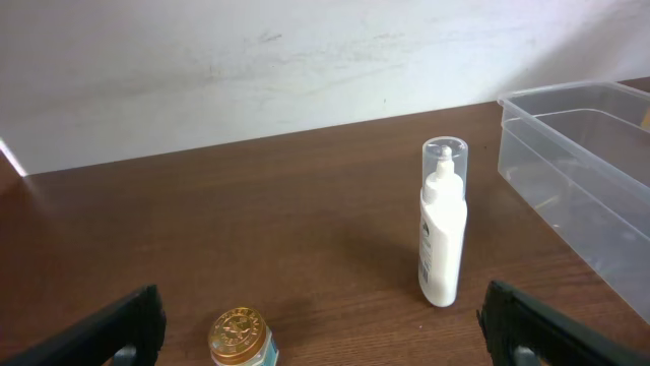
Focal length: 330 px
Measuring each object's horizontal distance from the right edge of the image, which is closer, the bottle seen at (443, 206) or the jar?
The bottle
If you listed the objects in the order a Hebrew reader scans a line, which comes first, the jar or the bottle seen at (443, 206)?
The bottle
